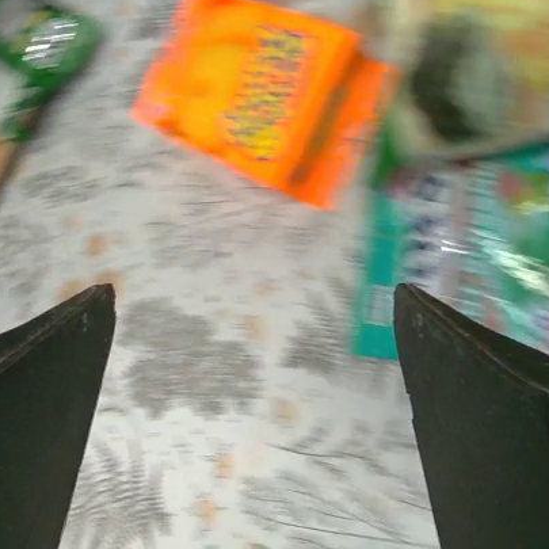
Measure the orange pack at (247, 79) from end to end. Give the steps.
True size ≈ 15.3 cm
Endpoints: (168, 42), (366, 135)
Apparent size = sqrt((366 - 168)^2 + (135 - 42)^2) = 219 px
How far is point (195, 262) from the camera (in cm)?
39.3
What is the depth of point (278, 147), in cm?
32.1
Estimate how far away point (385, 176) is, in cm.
28.3
